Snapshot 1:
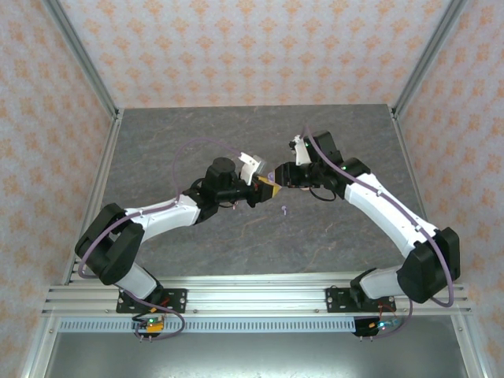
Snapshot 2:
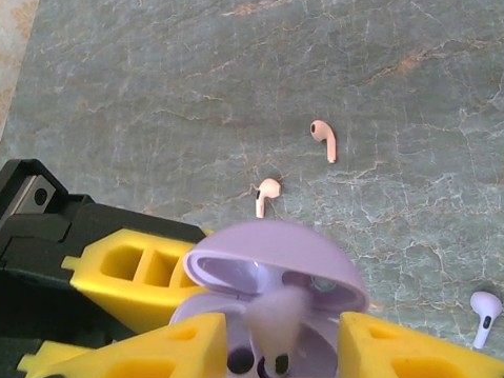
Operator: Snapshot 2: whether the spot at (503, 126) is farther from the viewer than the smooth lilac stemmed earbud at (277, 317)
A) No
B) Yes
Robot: B) Yes
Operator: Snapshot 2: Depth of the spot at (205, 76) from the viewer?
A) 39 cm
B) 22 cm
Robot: A) 39 cm
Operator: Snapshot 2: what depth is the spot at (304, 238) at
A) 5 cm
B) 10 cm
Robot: B) 10 cm
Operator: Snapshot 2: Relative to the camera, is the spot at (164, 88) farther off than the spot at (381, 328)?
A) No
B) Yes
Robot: B) Yes
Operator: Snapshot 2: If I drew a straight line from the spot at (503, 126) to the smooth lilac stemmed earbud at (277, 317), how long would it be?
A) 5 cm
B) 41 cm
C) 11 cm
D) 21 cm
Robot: D) 21 cm
